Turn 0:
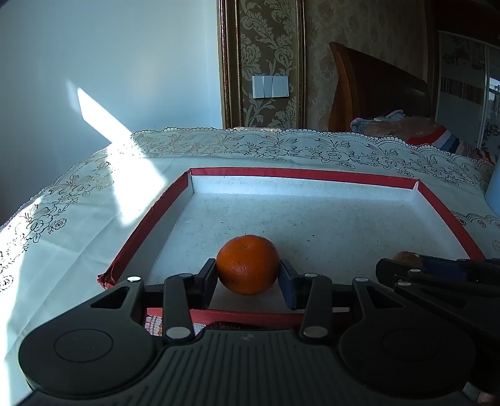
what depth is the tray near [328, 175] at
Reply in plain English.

274 mm, roughly.

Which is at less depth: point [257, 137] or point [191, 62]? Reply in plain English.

Point [257, 137] is closer to the camera.

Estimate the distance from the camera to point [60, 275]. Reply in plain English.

Point [60, 275] sits about 174 mm away.

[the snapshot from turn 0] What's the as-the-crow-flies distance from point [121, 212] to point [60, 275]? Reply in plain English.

They're about 118 mm apart.

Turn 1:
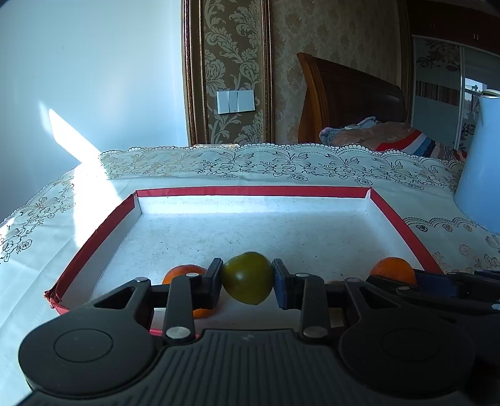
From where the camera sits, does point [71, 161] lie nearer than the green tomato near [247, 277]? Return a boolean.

False

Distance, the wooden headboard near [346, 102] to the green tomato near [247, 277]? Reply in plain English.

approx 1397 mm

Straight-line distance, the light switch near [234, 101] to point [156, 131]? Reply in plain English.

Around 320 mm.

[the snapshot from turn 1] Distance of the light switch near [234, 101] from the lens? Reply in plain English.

Close to 844 mm.

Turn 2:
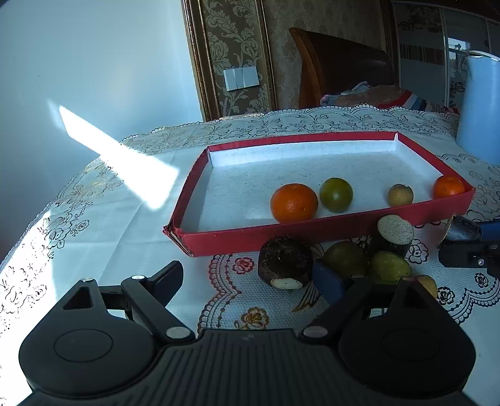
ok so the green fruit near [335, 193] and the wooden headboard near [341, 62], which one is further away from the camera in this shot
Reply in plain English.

The farther one is the wooden headboard.

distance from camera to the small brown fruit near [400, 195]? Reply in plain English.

196 mm or so.

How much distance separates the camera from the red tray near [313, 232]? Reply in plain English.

That's 180 mm.

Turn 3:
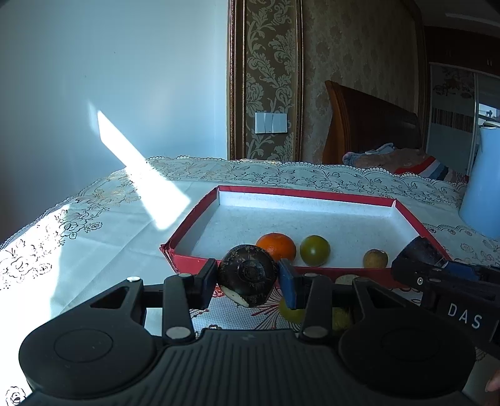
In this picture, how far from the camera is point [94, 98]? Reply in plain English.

Approximately 621 mm.

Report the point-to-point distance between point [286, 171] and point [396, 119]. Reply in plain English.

It's about 1692 mm.

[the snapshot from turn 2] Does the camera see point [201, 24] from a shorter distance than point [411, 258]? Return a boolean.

False

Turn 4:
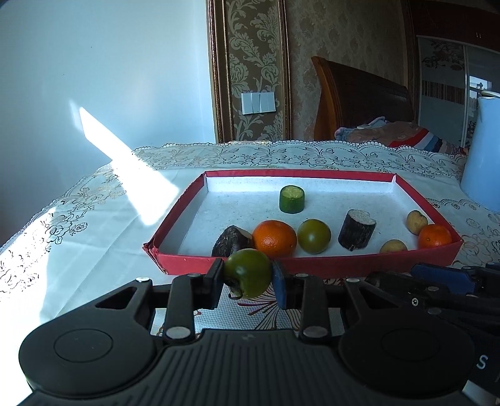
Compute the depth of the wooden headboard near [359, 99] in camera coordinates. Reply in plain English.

That's 1254 mm.

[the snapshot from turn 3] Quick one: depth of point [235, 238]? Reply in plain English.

The depth is 302 mm.

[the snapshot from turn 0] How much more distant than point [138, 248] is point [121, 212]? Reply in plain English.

Roughly 86 mm.

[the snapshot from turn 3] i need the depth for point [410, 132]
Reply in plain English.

Point [410, 132] sits about 1827 mm away.

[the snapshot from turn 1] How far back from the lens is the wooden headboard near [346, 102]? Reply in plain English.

It's 1204 mm away.

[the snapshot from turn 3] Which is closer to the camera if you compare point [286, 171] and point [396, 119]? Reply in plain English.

Point [286, 171] is the nearer one.

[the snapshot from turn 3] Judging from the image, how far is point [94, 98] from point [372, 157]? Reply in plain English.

Just about 1313 mm.

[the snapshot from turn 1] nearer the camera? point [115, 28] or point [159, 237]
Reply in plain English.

Point [159, 237], by the look of it.

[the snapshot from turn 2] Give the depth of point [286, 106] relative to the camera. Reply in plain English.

The camera is 1151 mm from point [286, 106].

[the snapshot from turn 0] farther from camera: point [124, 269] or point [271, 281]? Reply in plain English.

That would be point [124, 269].

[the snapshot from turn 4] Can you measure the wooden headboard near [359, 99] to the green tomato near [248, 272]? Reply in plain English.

Straight line: 1514 mm.

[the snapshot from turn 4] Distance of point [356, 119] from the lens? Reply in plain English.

Somewhere near 1235 mm.

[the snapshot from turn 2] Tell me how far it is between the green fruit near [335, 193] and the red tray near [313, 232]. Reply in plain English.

I get 53 mm.

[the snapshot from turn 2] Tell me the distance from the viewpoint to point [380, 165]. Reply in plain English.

289 mm, roughly.

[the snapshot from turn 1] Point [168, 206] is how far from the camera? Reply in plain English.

293 mm or so.

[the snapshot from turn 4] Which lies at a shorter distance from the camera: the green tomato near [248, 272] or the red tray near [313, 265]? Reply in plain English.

The closer one is the green tomato.

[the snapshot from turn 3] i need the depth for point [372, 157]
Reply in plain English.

The camera is 1116 mm from point [372, 157].

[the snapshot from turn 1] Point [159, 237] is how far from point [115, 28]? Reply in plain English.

Approximately 771 mm.

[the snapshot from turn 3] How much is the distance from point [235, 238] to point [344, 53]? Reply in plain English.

I get 1452 mm.

